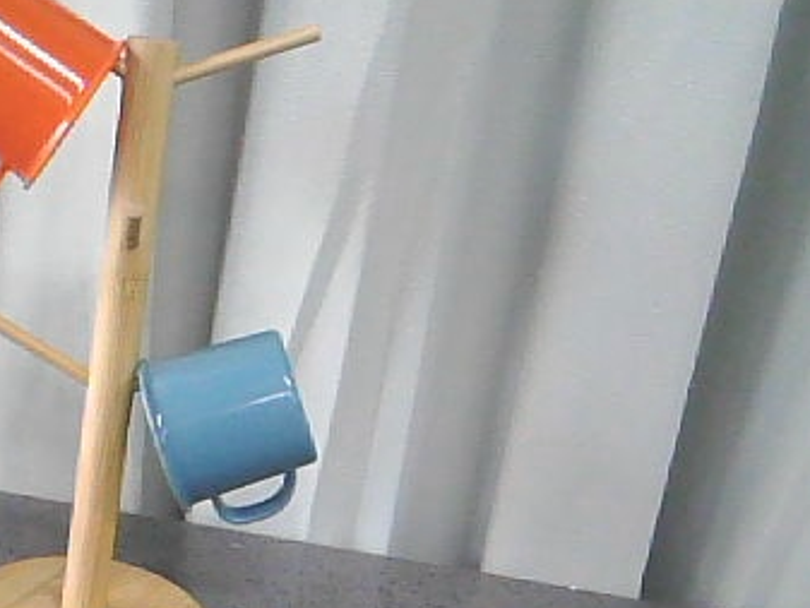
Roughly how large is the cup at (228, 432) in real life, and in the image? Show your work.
Actual span: about 6.8 cm
Edge pixels: (159, 453), (304, 410)
Span in pixels = sqrt((304 - 159)^2 + (453 - 410)^2) = 151 px
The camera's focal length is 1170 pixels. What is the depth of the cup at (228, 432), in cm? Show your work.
Distance = focal length * actual span / span in pixels = 1170 * 6.8 / 151 = 52.7 cm
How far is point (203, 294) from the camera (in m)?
0.71
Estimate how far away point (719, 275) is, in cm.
65.7
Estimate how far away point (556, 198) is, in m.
0.64
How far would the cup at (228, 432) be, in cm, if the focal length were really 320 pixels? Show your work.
Distance = focal length * actual span / span in pixels = 320 * 6.8 / 151 = 14.4 cm
